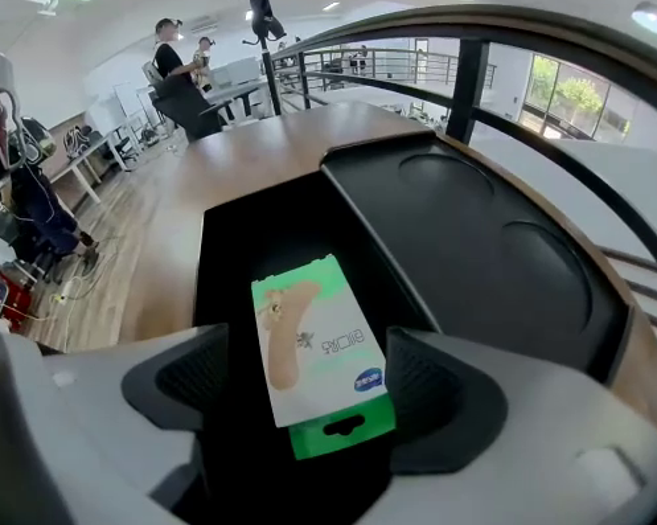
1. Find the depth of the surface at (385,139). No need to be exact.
19 centimeters
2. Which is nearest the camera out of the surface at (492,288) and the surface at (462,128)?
the surface at (492,288)
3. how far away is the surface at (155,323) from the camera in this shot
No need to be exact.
16 centimeters
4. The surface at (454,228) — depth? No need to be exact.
12 centimeters
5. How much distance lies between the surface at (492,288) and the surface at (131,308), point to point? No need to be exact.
33 centimeters
